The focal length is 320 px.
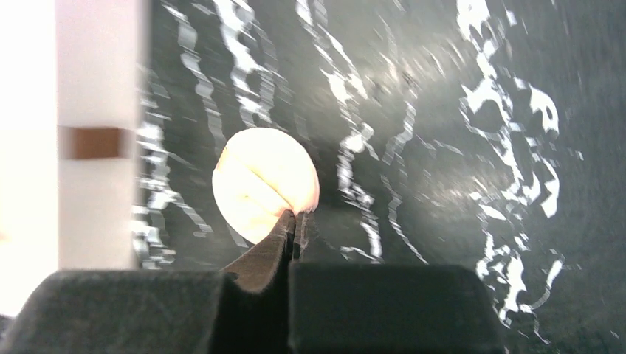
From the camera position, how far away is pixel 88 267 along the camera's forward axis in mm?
235

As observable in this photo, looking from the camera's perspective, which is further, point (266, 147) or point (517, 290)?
point (517, 290)

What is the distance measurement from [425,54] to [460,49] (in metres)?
0.021

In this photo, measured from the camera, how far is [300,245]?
0.100 meters

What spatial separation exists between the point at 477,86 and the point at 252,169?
14.9cm

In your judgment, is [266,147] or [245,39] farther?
[245,39]

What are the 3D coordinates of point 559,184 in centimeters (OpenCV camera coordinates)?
(15.6, 0.2, 20.1)

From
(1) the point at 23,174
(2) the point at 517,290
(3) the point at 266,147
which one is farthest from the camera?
(1) the point at 23,174

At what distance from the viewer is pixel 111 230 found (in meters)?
0.248

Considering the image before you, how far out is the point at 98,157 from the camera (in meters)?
0.211

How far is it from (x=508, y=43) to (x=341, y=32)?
0.339ft

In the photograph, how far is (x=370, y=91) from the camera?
214 millimetres

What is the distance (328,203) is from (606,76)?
0.185 metres

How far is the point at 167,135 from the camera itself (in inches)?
9.92

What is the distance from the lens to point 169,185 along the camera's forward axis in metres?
0.259

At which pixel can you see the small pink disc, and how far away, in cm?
(262, 188), 16.1 cm

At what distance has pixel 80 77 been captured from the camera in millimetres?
195

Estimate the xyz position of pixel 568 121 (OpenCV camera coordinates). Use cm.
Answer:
(15.6, -3.6, 19.3)
